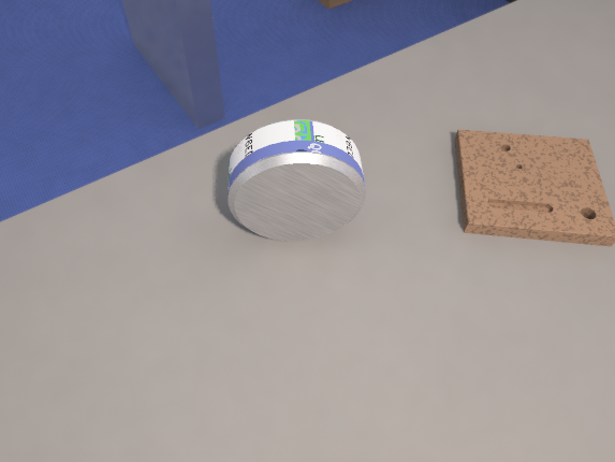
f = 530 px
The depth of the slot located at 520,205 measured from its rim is 0.4 cm.
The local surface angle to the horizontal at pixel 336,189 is 90 degrees.
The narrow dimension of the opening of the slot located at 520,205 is 0.8 cm.
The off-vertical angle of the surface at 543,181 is 90 degrees.
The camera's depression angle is 55 degrees.
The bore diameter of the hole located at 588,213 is 1.0 cm.
